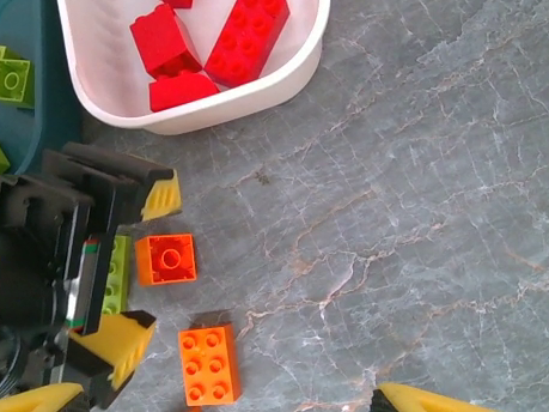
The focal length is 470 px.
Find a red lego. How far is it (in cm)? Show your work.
Position in the image: (260, 13)
Edge pixels: (225, 26), (271, 49)
Size in pixels = sqrt((271 - 225)**2 + (49 - 26)**2) = 51 px
Physical size ~ 3.4 cm
Distance from the camera = focal length * physical size / size in pixels = 470 * 3.4 / 51 = 31.3 cm
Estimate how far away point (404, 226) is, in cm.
28.8
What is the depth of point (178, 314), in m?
0.327
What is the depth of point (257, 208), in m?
0.316
